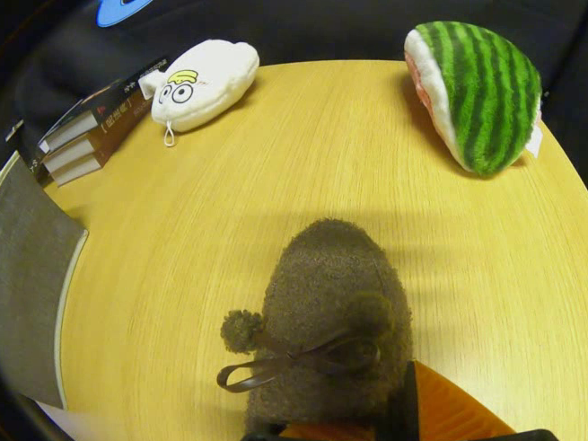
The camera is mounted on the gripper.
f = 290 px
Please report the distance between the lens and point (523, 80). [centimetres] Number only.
18.4

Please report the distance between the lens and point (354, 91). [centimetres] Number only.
40.1

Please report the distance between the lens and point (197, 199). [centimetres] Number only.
30.7

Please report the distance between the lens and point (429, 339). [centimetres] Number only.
16.2

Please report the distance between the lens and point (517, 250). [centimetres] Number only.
18.4

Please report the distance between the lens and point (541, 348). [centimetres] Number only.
12.9

